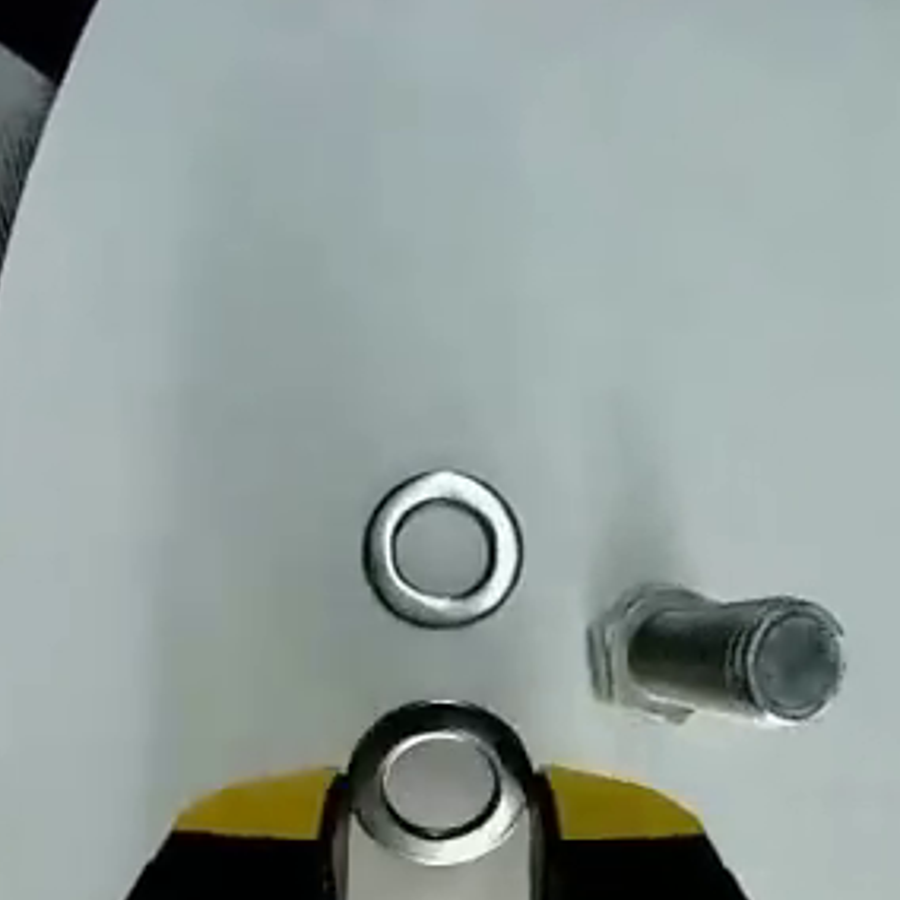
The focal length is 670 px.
**Question:** Quick one: is the small washer at (442, 486) under 7.8 cm wide?
**Answer:** yep

**Question:** At what distance from the camera does the small washer at (442, 486) appear (cm)? Round it.
**Answer:** about 16 cm

